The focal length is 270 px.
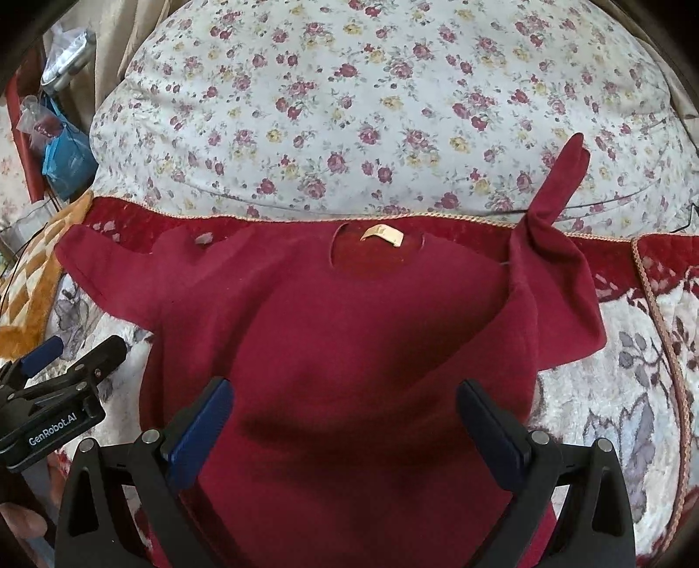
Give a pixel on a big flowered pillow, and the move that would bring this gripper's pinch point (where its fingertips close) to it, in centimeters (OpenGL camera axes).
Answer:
(371, 109), offset (3.6, 29.4, -16.5)

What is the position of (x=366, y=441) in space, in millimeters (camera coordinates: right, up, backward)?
(13, -86, -148)

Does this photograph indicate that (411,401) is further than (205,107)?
No

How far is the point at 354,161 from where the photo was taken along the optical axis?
32.7cm

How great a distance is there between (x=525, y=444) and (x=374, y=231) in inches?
10.54

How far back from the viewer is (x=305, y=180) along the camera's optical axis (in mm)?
350

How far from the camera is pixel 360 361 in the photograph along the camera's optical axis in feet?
0.627

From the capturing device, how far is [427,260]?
0.256 m

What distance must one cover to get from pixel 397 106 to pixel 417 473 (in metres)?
0.393

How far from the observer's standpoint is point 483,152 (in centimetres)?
28.1

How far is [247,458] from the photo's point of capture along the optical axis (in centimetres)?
14.6

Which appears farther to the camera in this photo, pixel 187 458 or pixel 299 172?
pixel 299 172

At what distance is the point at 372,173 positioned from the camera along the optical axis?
32.8 cm

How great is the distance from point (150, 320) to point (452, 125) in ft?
1.415

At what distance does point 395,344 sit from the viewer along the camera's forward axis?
198mm

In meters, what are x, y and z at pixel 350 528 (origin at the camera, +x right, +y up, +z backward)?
(0.003, -0.132, -0.115)

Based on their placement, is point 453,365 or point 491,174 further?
point 491,174

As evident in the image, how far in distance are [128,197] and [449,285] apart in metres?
0.616
